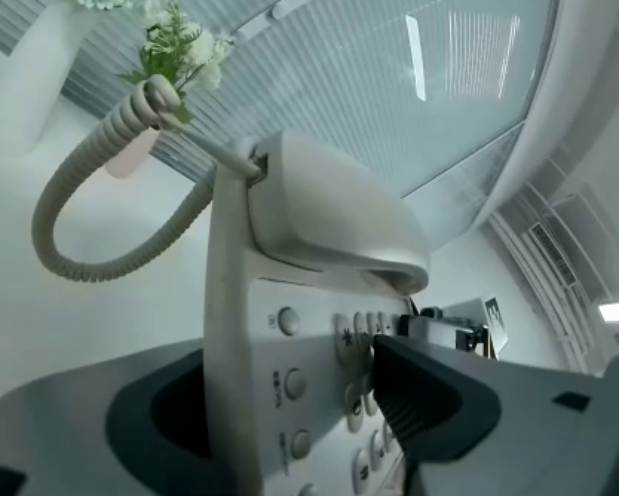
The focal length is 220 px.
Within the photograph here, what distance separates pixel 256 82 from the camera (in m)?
0.417

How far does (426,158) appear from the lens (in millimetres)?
904

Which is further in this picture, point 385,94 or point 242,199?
point 385,94

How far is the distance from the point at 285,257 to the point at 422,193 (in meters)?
1.335

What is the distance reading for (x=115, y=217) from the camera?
28.3 cm

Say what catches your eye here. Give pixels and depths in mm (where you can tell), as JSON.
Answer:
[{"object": "handset", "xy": [333, 213], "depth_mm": 68}, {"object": "grey coiled cord", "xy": [46, 219]}]

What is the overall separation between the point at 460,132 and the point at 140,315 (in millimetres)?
1245

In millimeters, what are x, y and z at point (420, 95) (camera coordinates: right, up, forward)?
(365, 493, 592)

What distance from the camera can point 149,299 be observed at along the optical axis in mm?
294

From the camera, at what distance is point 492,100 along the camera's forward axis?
0.693 meters

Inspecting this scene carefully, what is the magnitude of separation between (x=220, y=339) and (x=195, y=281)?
39.2 centimetres

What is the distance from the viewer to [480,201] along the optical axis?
181.0 centimetres

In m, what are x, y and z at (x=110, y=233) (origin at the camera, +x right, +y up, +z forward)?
(-0.295, 0.017, 0.268)

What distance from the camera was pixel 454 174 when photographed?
1.136 meters

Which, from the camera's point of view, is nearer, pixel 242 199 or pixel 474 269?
pixel 242 199

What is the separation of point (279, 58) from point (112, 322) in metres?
0.564

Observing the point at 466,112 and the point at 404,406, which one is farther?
the point at 466,112

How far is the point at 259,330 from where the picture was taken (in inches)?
2.25
